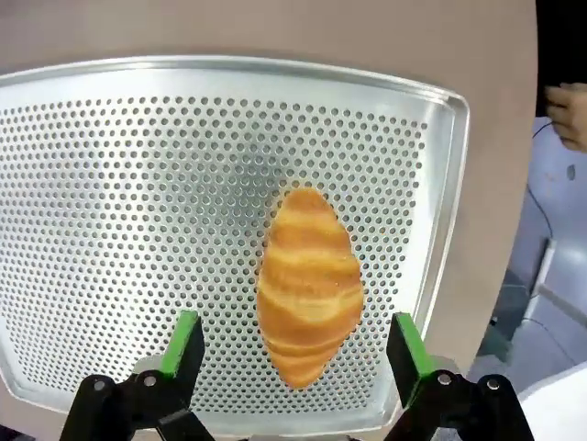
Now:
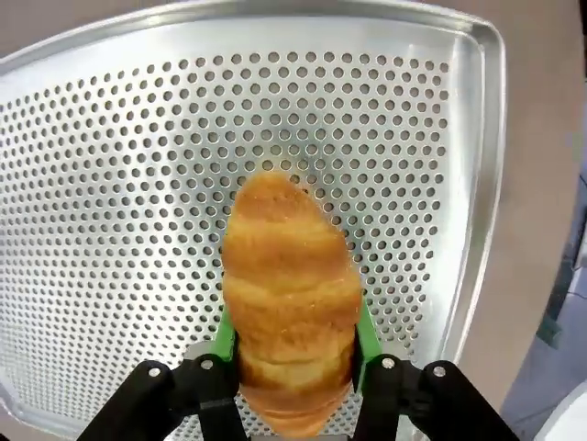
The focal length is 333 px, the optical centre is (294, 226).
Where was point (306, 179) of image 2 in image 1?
hidden
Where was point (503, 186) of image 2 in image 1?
[459, 212]
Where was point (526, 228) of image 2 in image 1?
[476, 245]
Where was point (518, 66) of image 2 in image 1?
[480, 125]
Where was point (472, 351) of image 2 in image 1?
[431, 340]
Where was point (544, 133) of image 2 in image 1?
[495, 175]
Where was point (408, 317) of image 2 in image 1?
[383, 306]
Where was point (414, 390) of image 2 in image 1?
on the gripper
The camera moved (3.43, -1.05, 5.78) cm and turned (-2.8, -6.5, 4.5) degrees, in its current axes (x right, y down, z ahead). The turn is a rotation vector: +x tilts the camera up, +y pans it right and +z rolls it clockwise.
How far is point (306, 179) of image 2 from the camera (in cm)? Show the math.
In image 1: hidden, so can't triangulate
Depth by eye ≈ 15.6 cm
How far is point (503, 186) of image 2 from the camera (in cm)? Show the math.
In image 1: (459, 212)
Lens distortion: too large to triangulate
Depth by eye ≈ 16.0 cm
